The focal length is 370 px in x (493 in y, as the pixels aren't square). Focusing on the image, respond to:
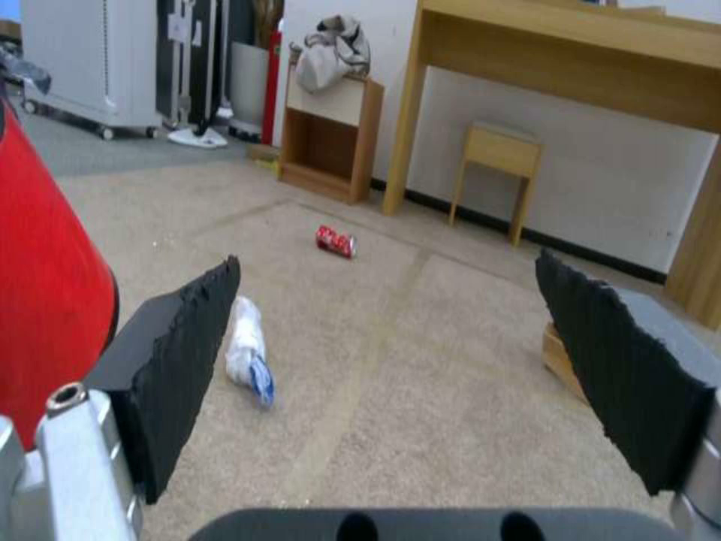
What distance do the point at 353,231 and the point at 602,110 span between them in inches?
53.48

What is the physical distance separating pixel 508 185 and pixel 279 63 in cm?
156.2

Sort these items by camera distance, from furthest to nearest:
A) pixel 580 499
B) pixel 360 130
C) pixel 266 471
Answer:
1. pixel 360 130
2. pixel 580 499
3. pixel 266 471

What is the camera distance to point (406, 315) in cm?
94.1

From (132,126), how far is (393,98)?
1387 millimetres

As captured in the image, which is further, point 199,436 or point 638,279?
point 638,279

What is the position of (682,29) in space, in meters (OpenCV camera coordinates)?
(1.166, -0.655, 1.325)

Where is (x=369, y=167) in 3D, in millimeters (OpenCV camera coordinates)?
(43, -410, 1938)

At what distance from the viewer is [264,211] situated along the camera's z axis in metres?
1.38

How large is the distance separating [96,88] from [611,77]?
2397 mm

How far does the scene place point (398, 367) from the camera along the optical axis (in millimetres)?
738

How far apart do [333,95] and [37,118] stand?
1489 mm

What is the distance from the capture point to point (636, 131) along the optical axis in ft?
5.76

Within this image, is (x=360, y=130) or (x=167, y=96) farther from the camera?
(x=167, y=96)

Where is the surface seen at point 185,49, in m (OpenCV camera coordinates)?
(-1.069, -1.009, 2.210)

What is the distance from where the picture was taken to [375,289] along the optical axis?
1021 millimetres

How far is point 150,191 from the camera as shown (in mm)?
1278

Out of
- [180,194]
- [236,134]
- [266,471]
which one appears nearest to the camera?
[266,471]

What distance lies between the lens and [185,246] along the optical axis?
979 millimetres

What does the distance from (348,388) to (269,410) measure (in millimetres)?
148

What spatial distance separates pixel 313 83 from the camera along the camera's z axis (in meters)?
1.62

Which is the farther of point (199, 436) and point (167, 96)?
point (167, 96)

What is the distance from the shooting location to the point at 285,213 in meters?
1.40
